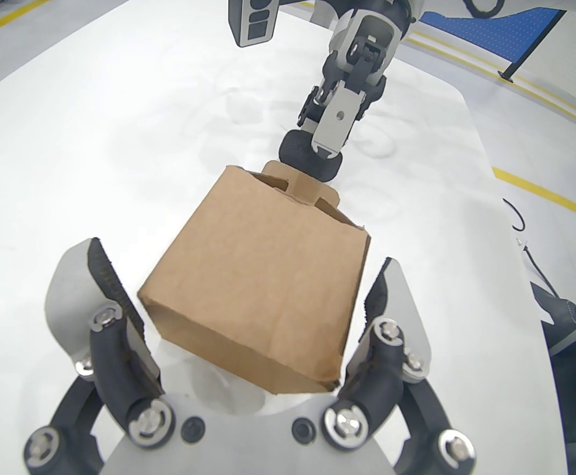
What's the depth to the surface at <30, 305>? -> Roughly 0.132 m.
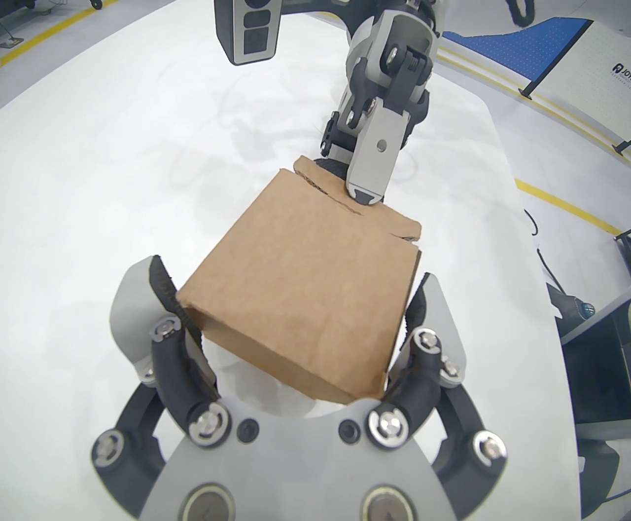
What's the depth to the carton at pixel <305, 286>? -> Roughly 0.106 m.
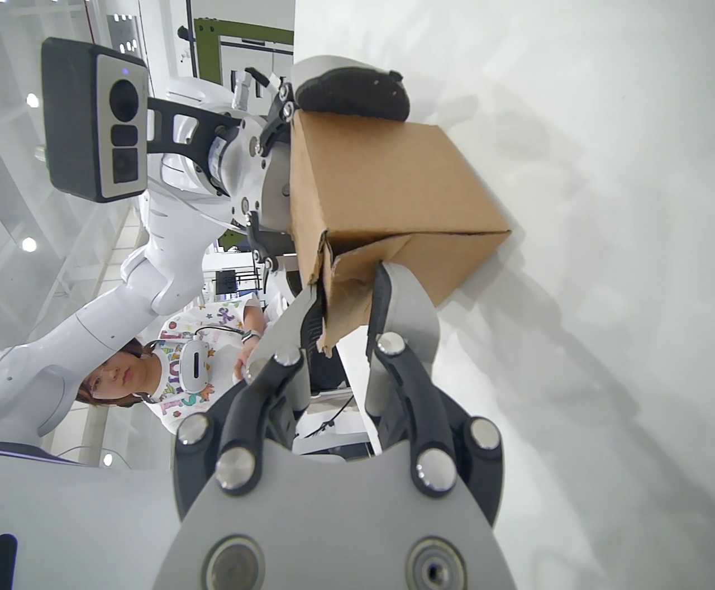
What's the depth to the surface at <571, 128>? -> Roughly 0.100 m.
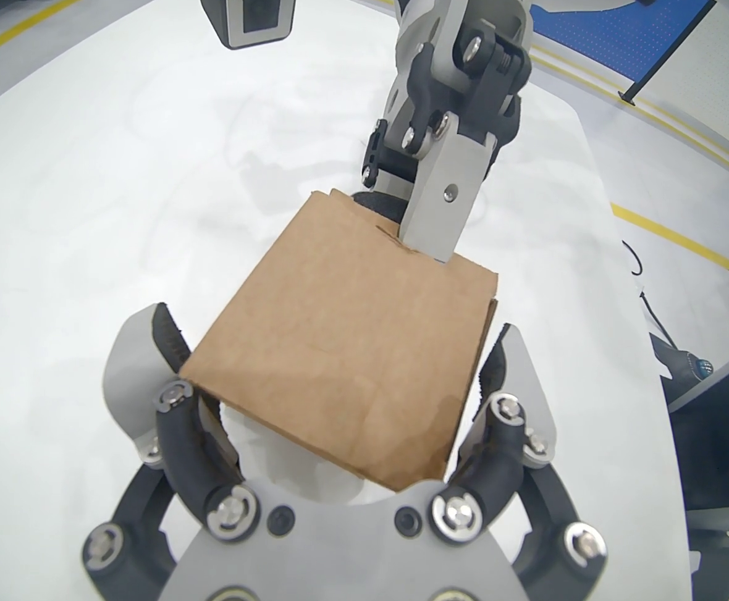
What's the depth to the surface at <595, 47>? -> Roughly 2.298 m.
